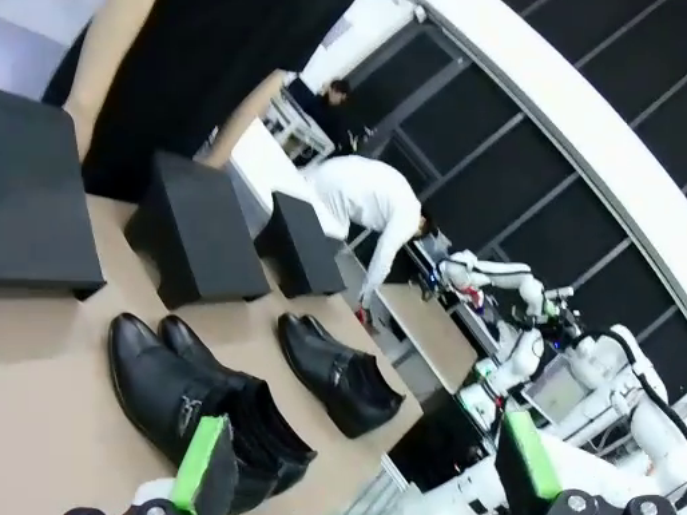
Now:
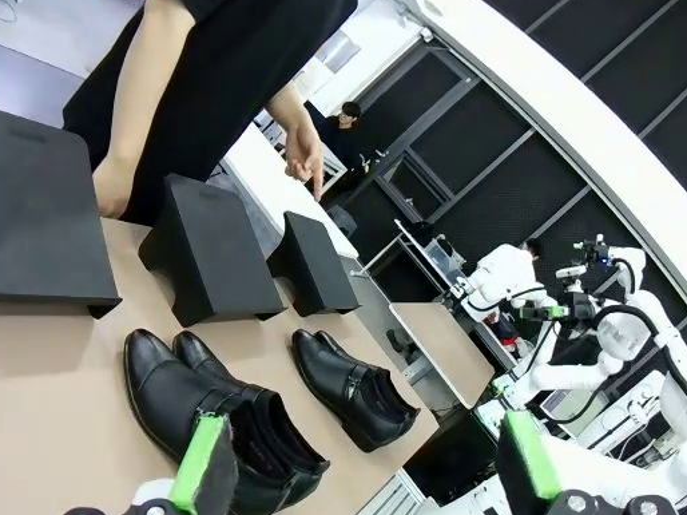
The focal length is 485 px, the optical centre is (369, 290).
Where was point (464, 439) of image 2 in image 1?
[446, 424]
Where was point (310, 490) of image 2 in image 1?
[297, 479]
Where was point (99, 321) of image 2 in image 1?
[83, 304]
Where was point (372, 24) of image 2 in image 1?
[365, 1]
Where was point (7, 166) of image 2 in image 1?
out of view
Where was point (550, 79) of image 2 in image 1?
[542, 64]
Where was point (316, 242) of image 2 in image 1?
[303, 223]
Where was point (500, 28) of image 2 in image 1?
[495, 11]
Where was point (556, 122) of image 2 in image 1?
[547, 107]
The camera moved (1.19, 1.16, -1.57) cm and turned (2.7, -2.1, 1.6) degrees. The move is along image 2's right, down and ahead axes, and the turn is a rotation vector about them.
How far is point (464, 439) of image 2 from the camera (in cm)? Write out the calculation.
Same point in image 1: (446, 424)
Lens distortion: small
Corrected for the turn = (446, 424) rotated by (-2.7, 2.1, -1.6) degrees = (470, 447)
Parallax in y = 447 - 439 = 8 px, too small to triangulate
Estimated depth: about 205.7 cm
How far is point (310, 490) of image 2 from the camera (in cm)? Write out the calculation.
Same point in image 1: (297, 479)
Lens distortion: too large to triangulate
Estimated depth: about 54.4 cm
